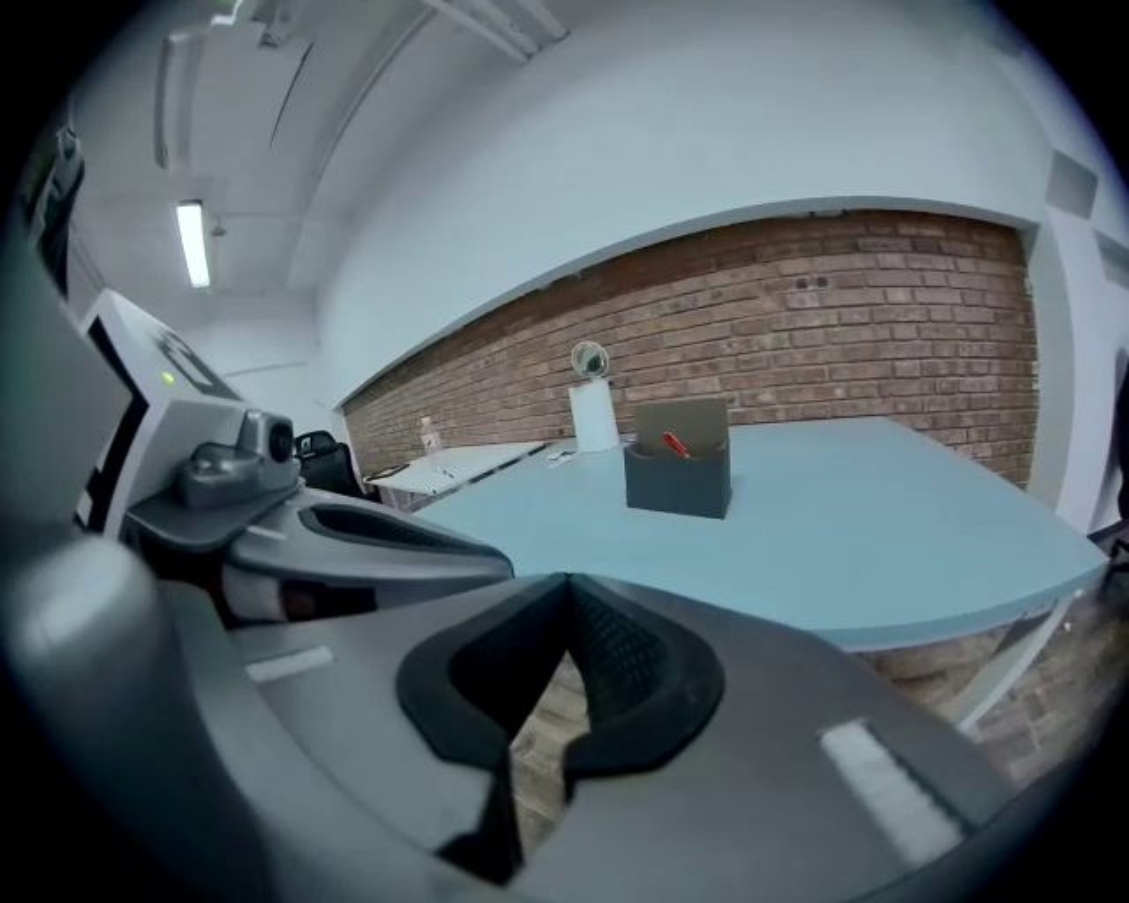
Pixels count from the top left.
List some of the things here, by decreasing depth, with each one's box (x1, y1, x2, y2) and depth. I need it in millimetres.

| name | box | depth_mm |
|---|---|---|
| clear plastic bottle | [422, 416, 443, 473] | 981 |
| round mirror | [572, 340, 609, 379] | 870 |
| white paper roll | [570, 379, 619, 453] | 808 |
| dark gray open box | [624, 399, 730, 519] | 387 |

